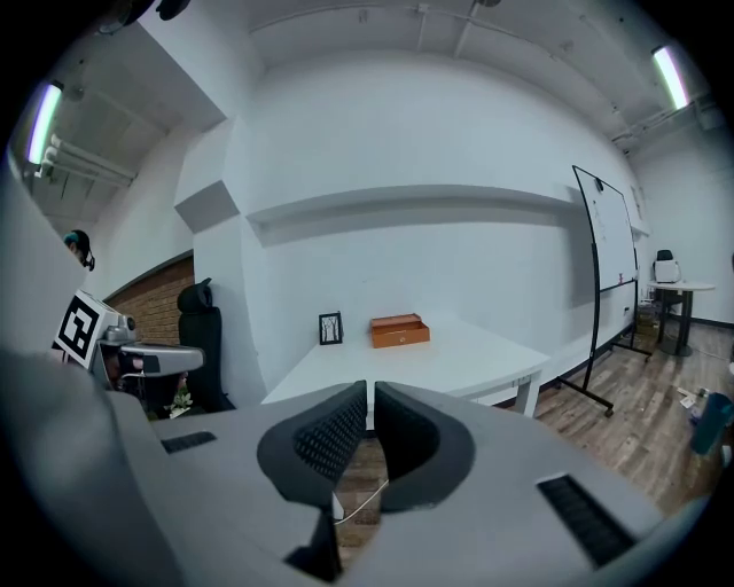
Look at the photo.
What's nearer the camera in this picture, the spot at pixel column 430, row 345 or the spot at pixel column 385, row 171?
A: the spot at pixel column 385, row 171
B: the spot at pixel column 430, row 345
B
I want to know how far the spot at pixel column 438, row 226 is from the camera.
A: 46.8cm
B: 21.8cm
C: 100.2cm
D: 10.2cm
C
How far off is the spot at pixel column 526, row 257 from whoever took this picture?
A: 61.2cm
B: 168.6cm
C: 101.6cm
C
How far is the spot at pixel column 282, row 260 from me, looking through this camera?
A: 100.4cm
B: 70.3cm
A
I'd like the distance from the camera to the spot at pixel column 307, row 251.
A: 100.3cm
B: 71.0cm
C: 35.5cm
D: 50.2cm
A
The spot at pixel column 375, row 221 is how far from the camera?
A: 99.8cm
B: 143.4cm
A
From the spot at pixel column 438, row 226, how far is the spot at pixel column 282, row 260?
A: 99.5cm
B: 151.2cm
A
